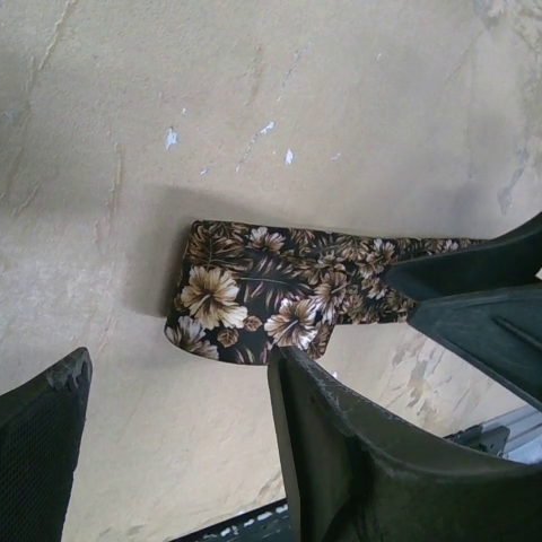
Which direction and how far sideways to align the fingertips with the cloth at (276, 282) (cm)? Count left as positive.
-3.3
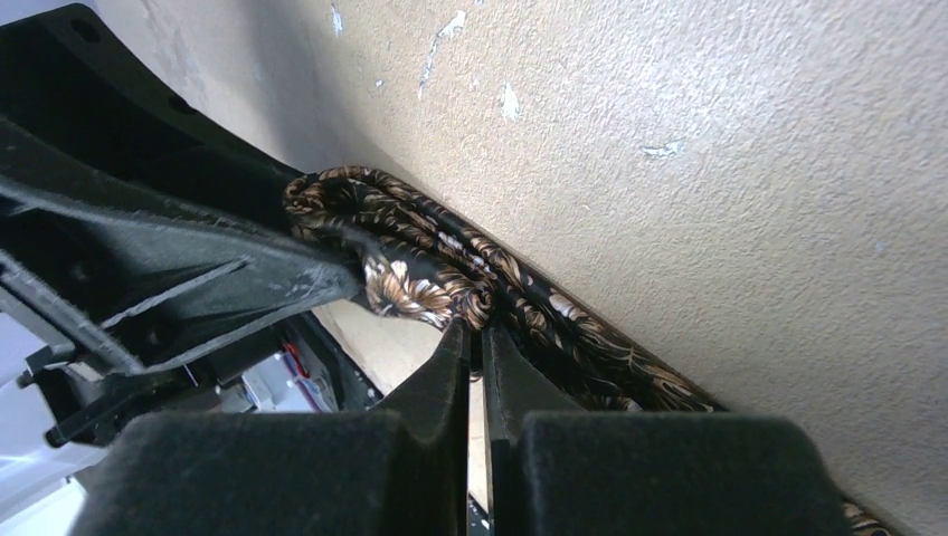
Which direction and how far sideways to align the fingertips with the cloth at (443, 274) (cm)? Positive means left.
1.0
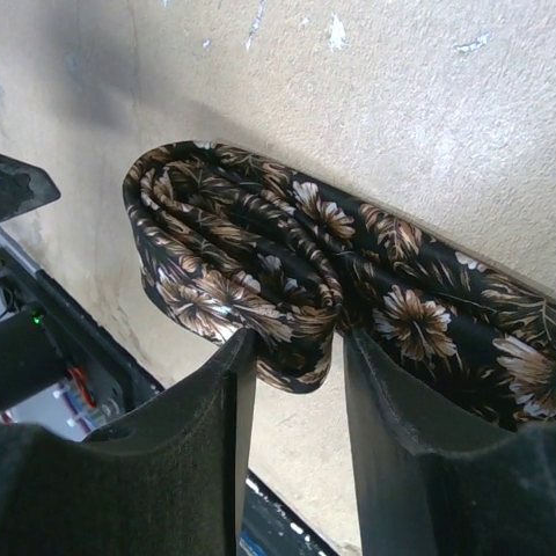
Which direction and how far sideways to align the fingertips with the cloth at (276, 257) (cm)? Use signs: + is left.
0.7
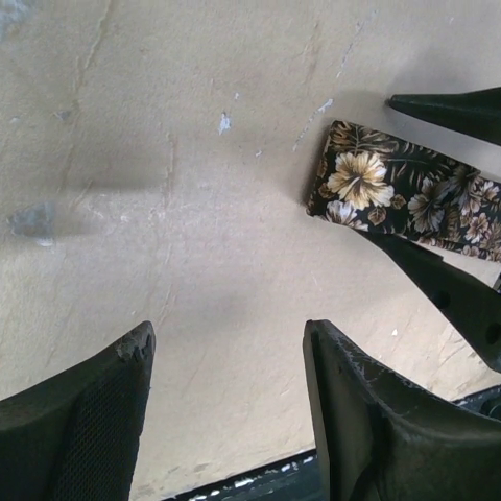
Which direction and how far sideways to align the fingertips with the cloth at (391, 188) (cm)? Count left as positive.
-6.6
